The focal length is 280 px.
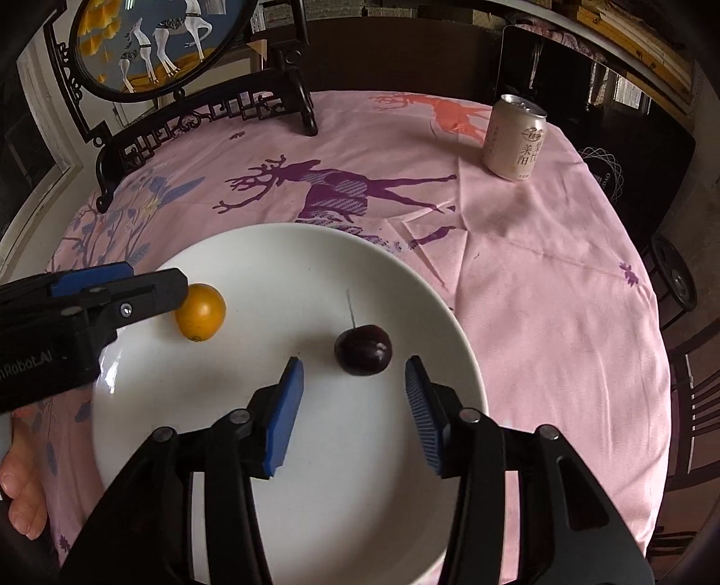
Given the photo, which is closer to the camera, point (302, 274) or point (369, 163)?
point (302, 274)

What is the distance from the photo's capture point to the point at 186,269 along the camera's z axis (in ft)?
0.579

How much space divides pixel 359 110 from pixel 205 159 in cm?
23.8

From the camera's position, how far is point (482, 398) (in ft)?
0.388

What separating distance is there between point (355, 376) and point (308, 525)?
95 millimetres

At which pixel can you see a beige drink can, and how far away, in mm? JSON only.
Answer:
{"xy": [514, 137], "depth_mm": 213}

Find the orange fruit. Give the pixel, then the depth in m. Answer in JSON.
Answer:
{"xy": [200, 312], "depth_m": 0.144}

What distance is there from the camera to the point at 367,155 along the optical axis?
0.923 feet

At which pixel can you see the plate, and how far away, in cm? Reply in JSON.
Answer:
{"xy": [314, 495], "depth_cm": 12.2}

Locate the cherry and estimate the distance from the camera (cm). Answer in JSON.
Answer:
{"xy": [363, 350], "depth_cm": 13.9}

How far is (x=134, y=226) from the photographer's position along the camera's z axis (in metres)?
0.256

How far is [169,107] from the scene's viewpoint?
0.272 metres

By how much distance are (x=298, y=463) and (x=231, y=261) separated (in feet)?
0.463

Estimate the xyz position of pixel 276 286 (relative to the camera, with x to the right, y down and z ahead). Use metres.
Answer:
(-0.055, -0.005, 0.185)

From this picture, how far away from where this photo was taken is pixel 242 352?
0.547 ft

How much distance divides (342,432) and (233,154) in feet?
1.136

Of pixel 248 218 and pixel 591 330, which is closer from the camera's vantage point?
pixel 591 330

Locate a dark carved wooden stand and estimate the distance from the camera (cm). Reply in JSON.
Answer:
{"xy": [202, 112], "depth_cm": 31.2}

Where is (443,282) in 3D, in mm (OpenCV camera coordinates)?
(62, -8, 189)

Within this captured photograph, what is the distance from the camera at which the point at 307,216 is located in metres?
0.226

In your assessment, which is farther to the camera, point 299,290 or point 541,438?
point 299,290

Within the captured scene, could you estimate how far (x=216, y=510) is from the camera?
40mm
